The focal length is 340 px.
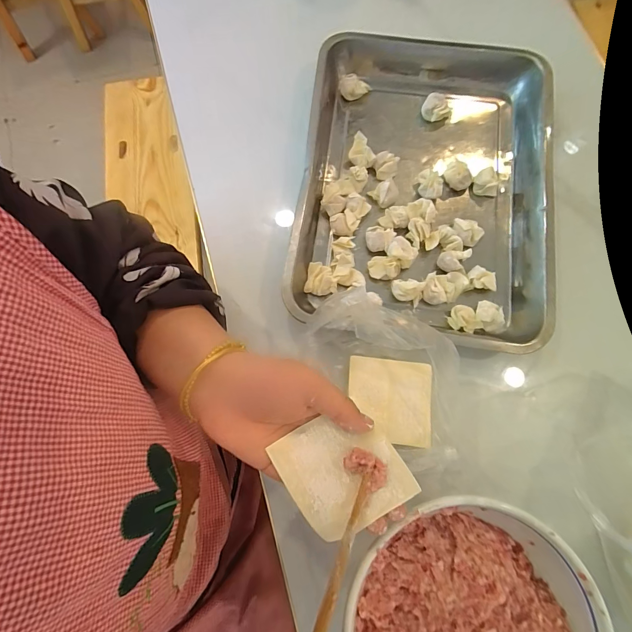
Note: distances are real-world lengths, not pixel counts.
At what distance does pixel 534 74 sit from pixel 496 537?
0.50m

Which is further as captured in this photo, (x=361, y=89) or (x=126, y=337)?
(x=361, y=89)

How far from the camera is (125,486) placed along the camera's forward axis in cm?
20.0

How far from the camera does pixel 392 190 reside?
408 millimetres

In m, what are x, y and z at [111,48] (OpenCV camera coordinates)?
(-0.749, -0.979, 1.254)

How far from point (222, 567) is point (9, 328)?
0.45 m

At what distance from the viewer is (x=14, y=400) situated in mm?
156

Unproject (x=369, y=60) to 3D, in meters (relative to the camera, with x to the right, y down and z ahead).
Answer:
(0.068, -0.325, 0.436)

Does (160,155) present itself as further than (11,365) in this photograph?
Yes

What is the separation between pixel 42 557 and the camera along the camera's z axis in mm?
157

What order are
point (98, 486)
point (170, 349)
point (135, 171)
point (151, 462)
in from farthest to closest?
1. point (135, 171)
2. point (170, 349)
3. point (151, 462)
4. point (98, 486)

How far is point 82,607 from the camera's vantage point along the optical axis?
17.5 centimetres

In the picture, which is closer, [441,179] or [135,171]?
[441,179]

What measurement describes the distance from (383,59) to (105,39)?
1.33m

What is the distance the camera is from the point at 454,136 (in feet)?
1.45

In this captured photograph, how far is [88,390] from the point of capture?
0.19 metres

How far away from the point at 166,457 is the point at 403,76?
1.669 feet

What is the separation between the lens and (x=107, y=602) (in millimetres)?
190

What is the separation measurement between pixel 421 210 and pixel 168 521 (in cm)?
38.7

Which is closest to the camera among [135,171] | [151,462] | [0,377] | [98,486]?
[0,377]

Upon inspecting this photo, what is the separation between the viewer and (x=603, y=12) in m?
0.74

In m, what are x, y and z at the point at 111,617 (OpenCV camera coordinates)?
(-0.116, 0.171, 0.194)

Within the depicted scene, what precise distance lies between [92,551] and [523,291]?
43.6 cm
